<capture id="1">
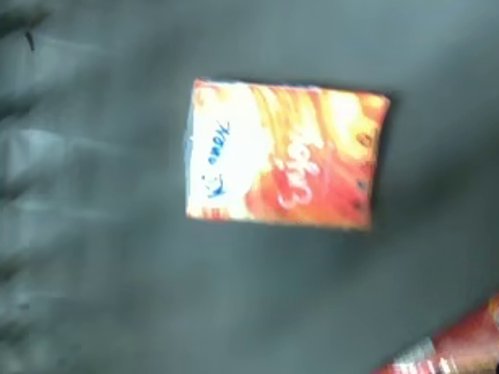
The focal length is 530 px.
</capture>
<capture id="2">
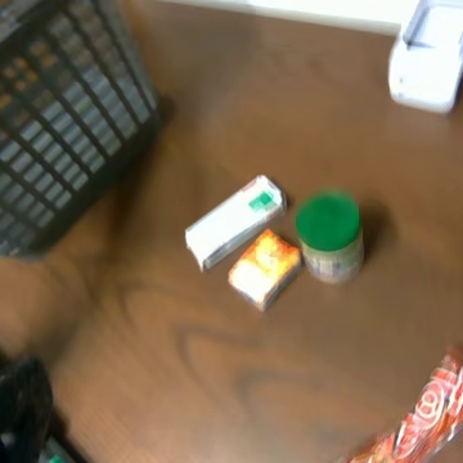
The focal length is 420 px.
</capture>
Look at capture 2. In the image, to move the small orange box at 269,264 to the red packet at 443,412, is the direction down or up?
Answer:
Down
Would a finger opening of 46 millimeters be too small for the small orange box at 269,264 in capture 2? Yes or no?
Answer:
Yes
